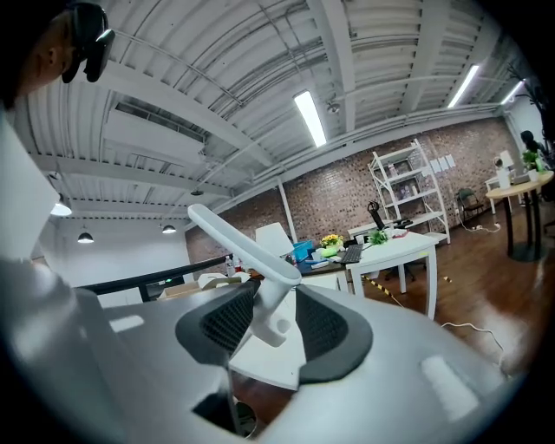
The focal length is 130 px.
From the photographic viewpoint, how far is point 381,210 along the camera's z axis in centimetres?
239.1

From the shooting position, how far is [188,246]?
5.643 m

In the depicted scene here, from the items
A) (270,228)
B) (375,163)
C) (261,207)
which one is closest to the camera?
(270,228)

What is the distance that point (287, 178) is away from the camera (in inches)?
134.04

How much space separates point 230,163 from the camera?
9.419 ft

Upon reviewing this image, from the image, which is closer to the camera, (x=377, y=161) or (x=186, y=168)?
(x=377, y=161)

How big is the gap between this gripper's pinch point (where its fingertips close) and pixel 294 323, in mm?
394

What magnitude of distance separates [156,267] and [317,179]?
21.519 feet

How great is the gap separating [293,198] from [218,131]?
2281 millimetres

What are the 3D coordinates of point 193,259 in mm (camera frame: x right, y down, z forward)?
(-3766, 1935, 5473)

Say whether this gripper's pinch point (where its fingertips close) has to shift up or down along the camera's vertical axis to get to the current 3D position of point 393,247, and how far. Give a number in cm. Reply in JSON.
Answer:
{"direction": "down", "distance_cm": 14.5}

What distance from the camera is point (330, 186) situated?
2.913 metres

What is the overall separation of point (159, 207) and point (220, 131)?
3817 millimetres

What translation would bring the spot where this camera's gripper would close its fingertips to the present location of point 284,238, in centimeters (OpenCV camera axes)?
(6.0, 5.1, 58.7)

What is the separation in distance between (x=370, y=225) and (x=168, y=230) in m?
6.196

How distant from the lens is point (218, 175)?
3353mm

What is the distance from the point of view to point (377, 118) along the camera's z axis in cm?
217.6

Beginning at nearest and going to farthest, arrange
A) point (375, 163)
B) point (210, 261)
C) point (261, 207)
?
1. point (210, 261)
2. point (375, 163)
3. point (261, 207)

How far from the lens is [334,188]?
2.876 metres

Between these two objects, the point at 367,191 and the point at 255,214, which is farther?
the point at 255,214

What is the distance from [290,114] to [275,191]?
197.2 cm

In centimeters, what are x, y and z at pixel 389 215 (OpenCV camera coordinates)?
(247.8, -6.7, 227.7)

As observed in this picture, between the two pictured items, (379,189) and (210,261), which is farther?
(379,189)

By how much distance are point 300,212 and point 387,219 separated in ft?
6.571

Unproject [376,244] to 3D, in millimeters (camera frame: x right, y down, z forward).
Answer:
(845, 217, 908)

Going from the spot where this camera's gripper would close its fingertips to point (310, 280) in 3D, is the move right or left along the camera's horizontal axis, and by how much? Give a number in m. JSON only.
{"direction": "right", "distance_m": 0.218}

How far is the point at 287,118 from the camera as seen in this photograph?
6.754ft
